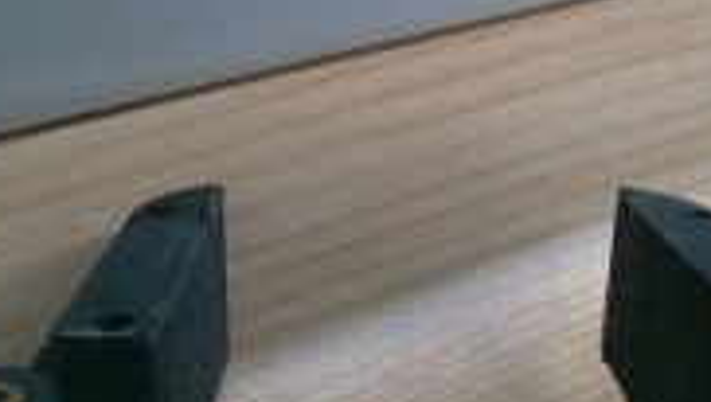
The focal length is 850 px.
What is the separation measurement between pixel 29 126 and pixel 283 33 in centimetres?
3.8

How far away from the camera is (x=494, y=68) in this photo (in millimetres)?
142

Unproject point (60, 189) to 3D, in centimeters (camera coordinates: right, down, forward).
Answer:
(-4.0, -0.2, 11.5)

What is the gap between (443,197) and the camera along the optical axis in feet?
0.417

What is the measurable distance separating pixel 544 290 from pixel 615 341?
0.51 inches

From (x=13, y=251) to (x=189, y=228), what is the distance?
0.037 meters

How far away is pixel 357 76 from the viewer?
5.33 inches

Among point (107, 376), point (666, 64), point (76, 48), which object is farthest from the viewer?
point (666, 64)

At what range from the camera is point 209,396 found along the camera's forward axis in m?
0.092

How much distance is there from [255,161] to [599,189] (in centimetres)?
5.4

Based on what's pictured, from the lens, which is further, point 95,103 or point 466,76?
point 466,76

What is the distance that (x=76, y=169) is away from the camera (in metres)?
0.117

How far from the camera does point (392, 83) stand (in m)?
0.136

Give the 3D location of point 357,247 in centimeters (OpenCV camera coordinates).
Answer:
(0.0, 0.7, 12.0)

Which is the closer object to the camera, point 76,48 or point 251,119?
point 76,48

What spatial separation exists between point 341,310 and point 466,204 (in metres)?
0.027

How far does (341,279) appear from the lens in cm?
11.7

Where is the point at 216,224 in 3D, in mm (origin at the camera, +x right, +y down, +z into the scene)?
(-15, 2, 90)

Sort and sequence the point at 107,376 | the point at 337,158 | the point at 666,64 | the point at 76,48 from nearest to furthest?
1. the point at 107,376
2. the point at 76,48
3. the point at 337,158
4. the point at 666,64

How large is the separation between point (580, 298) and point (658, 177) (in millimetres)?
28

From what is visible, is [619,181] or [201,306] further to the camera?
[619,181]

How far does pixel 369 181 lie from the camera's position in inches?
4.95

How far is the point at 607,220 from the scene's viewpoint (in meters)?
0.131
